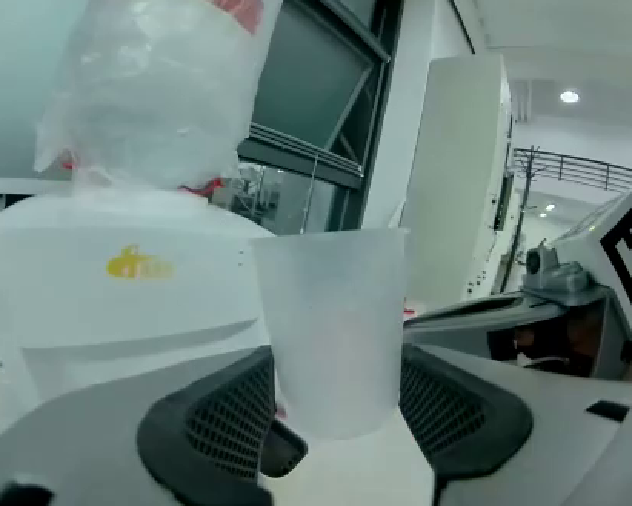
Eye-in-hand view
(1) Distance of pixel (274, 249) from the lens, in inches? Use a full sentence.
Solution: Pixel (274, 249) lies at roughly 3.0in from the camera.
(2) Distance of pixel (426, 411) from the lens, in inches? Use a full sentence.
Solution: Pixel (426, 411) lies at roughly 2.8in from the camera.
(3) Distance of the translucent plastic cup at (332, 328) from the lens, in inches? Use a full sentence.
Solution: The translucent plastic cup at (332, 328) lies at roughly 3.0in from the camera.
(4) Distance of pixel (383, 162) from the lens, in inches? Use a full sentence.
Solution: Pixel (383, 162) lies at roughly 50.0in from the camera.
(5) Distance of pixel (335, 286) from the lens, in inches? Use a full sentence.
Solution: Pixel (335, 286) lies at roughly 2.8in from the camera.
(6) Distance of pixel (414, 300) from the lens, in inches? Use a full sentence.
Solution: Pixel (414, 300) lies at roughly 45.2in from the camera.
